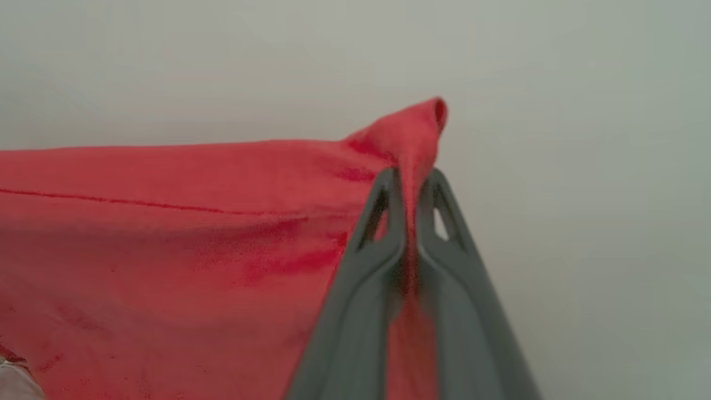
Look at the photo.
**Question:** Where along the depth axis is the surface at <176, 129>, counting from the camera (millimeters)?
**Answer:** 297

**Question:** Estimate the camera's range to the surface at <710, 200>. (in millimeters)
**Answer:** 223

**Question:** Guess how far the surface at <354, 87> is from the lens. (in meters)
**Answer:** 0.245

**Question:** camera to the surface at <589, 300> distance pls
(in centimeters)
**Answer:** 28.6

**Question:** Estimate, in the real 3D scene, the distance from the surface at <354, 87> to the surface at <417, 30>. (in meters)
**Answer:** 0.047

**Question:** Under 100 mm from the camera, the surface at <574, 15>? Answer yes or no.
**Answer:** no

